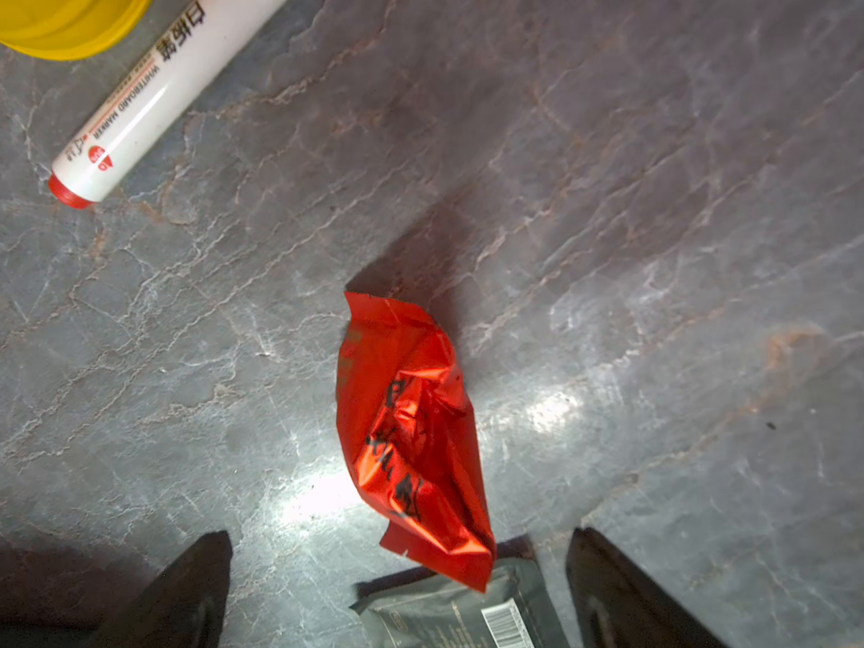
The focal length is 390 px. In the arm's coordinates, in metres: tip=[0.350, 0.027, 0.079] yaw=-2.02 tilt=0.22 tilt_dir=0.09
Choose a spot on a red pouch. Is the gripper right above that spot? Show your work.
Red pouch: pixel (409, 429)
Where the gripper would land: (405, 486)
Error right in the image ≈ 0.000 m
Error up in the image ≈ 0.016 m
Image right, in the arm's axes = (cos(yaw), sin(yaw)) = (cos(-2.02), sin(-2.02)) = (-0.434, -0.901)
Image up, in the arm's axes = (-sin(yaw), cos(yaw)) = (0.901, -0.434)
Move = error right × image right + error up × image up = 0.000 × (-0.434, -0.901) + 0.016 × (0.901, -0.434) = (0.014, -0.007) m
New position = tip + move = (0.350, 0.027) + (0.014, -0.007) = (0.364, 0.020) m
Length of the move = √(0.014² + (-0.007)²) = 0.016 m
Lined up (within 0.02 m)? 0.016 < 0.02, so yes
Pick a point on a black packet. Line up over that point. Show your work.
Black packet: pixel (469, 631)
Where the gripper would land: (405, 486)
Error right in the image ≈ 0.028 m
Error up in the image ≈ -0.102 m
Image right, in the arm's axes = (cos(yaw), sin(yaw)) = (cos(-2.02), sin(-2.02)) = (-0.434, -0.901)
Image up, in the arm's axes = (-sin(yaw), cos(yaw)) = (0.901, -0.434)
Move = error right × image right + error up × image up = 0.028 × (-0.434, -0.901) + (-0.102) × (0.901, -0.434) = (-0.104, 0.019) m
New position = tip + move = (0.350, 0.027) + (-0.104, 0.019) = (0.246, 0.046) m
Length of the move = √((-0.104)² + 0.019²) = 0.106 m
Lined up before the move (within 0.02 m)? 0.106 ≥ 0.02, so no
